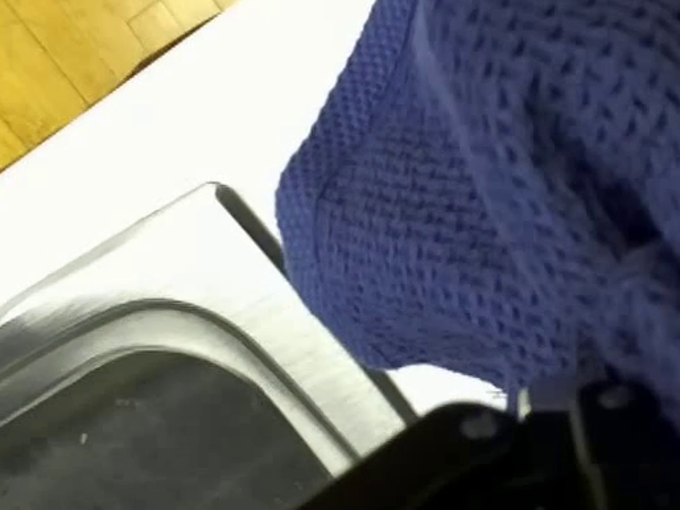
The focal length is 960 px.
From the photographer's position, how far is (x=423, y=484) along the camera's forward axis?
11.0cm

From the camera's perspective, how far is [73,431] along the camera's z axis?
0.58m

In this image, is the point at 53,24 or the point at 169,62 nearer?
the point at 169,62

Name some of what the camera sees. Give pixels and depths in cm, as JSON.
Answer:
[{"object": "towel", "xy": [629, 118], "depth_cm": 13.2}]

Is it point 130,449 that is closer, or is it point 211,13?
point 130,449

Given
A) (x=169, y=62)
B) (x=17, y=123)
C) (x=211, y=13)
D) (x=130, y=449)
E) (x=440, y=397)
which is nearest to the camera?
(x=169, y=62)

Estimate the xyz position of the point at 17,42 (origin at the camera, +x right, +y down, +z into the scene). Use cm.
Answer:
(-40.7, -27.2, 131.0)

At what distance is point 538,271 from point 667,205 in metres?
0.02

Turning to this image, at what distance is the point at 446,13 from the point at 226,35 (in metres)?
0.19

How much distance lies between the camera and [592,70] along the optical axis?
135mm

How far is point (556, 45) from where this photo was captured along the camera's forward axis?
138 millimetres

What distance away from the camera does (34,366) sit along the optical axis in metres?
0.41

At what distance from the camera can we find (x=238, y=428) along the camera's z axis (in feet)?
1.81

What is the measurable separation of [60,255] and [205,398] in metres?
0.19

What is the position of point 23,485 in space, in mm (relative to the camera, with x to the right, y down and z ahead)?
(-185, 137, 607)

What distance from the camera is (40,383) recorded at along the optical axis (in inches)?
16.32

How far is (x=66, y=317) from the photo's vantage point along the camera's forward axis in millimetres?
392

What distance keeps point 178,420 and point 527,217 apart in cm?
44.4
